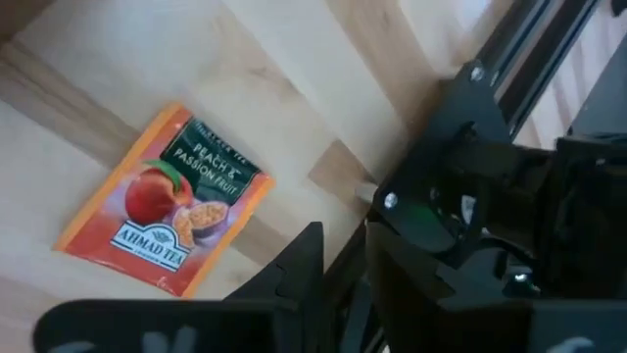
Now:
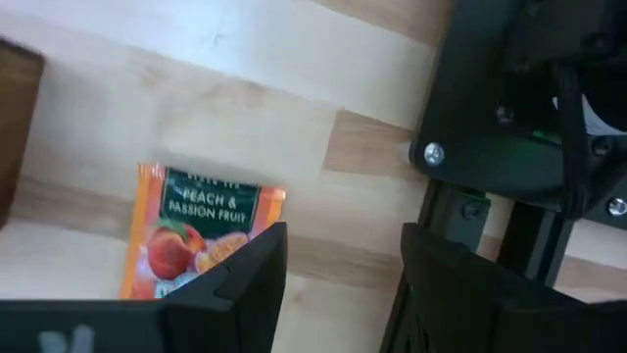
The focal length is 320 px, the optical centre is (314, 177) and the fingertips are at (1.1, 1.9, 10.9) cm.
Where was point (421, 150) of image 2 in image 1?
[384, 195]
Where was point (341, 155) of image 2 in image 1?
[323, 172]
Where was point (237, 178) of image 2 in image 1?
[243, 154]
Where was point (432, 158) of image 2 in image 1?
[389, 203]
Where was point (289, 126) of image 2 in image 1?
[300, 131]
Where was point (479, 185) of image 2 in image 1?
[400, 229]
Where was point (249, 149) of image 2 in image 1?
[262, 134]
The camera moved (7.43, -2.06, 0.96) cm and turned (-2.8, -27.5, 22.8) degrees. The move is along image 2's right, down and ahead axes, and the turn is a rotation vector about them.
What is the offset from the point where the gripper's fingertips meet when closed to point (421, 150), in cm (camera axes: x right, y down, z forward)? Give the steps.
Same point in image 1: (384, 195)
Lens distortion: small
Corrected for the turn = (384, 195) rotated by (2.8, 27.5, -22.8) degrees = (575, 110)
Parallax in x = 575 - 421 = 154 px
Pixels from centre = 575 - 314 = 261 px
Depth = (focal length * move right - pixels from centre * move ahead) / parallax = (320 * 7.43 - 261 * 0.96) / 154 = (2377.6 - 250.56) / 154 = 2127.04 / 154 = 13.8 cm
Right of the camera = (x - centre x) * depth / focal length = (421 - 314) * 13.8 / 320 = 4.6 cm
Down from the camera = (y - centre y) * depth / focal length = (150 - 177) * 13.8 / 320 = -1.2 cm
From the fingertips = (right, down, depth) - fingertips = (4.6, -1.2, 13.8) - (1.1, 1.9, 10.9) = (3.5, -3.1, 2.9) cm
Between the fingers? no
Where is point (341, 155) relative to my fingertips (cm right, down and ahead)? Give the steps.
Same point in image 1: (323, 172)
Lens distortion: small
Corrected for the turn = (323, 172) rotated by (2.8, 27.5, -22.8) degrees = (481, 117)
Parallax in x = 481 - 341 = 140 px
Pixels from centre = 481 - 314 = 167 px
Depth = (focal length * move right - pixels from centre * move ahead) / parallax = (320 * 7.43 - 167 * 0.96) / 140 = (2377.6 - 160.32) / 140 = 2217.28 / 140 = 15.8 cm
Right of the camera = (x - centre x) * depth / focal length = (341 - 314) * 15.8 / 320 = 1.3 cm
Down from the camera = (y - centre y) * depth / focal length = (155 - 177) * 15.8 / 320 = -1.1 cm
From the fingertips = (right, down, depth) - fingertips = (1.3, -1.1, 15.8) - (1.1, 1.9, 10.9) = (0.2, -3.0, 4.9) cm
Between the fingers? no
